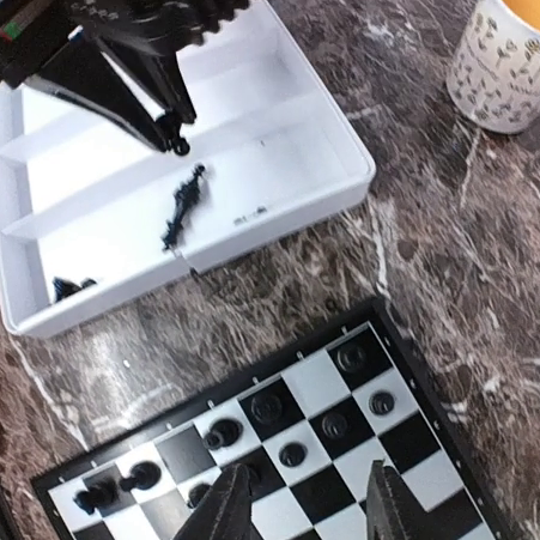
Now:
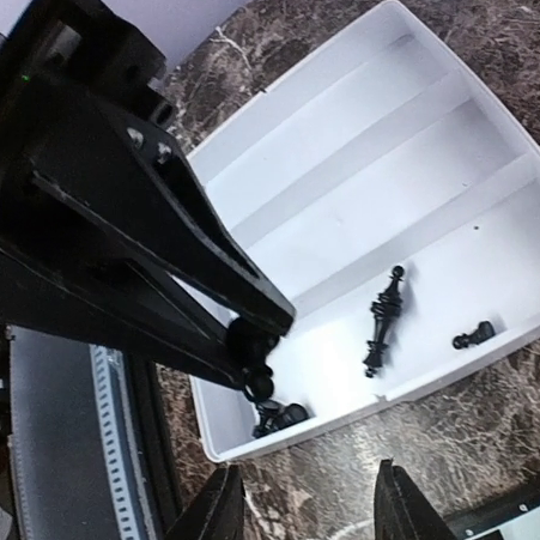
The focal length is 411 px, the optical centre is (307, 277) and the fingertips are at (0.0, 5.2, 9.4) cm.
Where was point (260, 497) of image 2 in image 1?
[52, 381]
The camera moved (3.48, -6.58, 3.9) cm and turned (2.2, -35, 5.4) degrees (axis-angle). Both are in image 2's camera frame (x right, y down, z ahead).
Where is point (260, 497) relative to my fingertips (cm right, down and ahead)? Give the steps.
Same point in image 1: (52, 381)
Lens distortion: too large to triangulate
Estimated depth ≈ 27.4 cm
Right of the camera ≈ -3.5 cm
Down from the camera ≈ 16.3 cm
From the fingertips = (right, down, depth) - fingertips = (-3.5, 16.3, 27.4) - (0.0, 5.2, 9.4) = (-3.5, 11.1, 18.0) cm
Between the fingers? no
